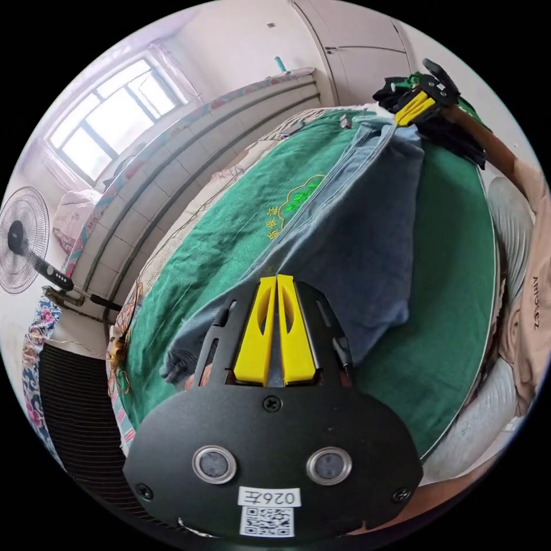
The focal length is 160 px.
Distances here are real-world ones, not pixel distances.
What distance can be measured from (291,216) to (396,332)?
1.072 feet

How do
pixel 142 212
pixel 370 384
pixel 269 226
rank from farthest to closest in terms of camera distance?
pixel 142 212 → pixel 269 226 → pixel 370 384

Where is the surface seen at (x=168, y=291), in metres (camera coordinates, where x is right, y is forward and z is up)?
(-0.312, 0.404, -0.033)

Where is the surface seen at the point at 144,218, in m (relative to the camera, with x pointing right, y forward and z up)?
(-0.989, 0.917, 0.464)

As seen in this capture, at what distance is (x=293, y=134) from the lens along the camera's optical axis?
0.560 metres

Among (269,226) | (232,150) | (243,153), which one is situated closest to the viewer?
(269,226)

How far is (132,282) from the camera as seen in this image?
1.000 m

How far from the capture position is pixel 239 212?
0.433m

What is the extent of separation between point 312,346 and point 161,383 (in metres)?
0.500

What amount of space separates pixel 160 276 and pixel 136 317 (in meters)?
0.191

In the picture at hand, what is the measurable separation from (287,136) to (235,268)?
714mm

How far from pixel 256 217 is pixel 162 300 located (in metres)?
0.359

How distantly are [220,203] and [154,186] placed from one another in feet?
2.982

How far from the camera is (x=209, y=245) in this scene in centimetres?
42.6

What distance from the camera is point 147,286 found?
0.512m

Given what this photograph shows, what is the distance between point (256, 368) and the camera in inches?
2.52

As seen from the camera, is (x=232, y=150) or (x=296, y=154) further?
(x=232, y=150)

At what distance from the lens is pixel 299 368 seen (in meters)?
0.064

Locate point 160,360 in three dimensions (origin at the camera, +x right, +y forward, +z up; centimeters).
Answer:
(-33.8, 36.2, -23.3)

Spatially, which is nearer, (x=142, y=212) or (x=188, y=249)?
(x=188, y=249)

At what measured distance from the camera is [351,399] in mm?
46

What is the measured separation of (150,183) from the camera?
818mm

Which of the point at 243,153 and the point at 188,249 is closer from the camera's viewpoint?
the point at 188,249
